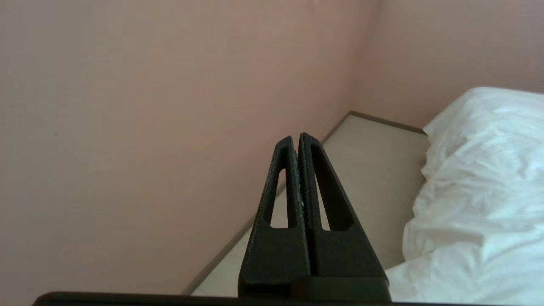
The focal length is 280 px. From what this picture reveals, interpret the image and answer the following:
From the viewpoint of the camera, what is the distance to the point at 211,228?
3.099 ft

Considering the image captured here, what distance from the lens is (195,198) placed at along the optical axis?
2.639 ft

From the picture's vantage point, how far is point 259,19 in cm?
81.1

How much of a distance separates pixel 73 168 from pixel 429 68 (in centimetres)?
249.7

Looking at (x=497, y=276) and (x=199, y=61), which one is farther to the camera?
(x=199, y=61)

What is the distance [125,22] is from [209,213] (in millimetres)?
605

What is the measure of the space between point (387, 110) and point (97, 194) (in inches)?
98.03

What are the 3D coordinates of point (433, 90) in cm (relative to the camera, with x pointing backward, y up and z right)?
(-228.9, 55.6, 133.8)

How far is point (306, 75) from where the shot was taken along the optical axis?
129.0cm

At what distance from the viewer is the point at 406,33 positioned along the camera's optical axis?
2179 millimetres

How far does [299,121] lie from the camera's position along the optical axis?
141.4cm

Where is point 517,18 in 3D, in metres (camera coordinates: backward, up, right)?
(-1.868, 0.944, 1.662)

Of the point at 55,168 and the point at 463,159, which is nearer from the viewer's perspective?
the point at 55,168

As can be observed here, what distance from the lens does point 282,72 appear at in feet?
3.470

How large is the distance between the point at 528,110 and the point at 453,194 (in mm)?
784

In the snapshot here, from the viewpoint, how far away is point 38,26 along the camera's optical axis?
357 millimetres

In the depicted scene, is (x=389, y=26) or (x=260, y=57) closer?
(x=260, y=57)
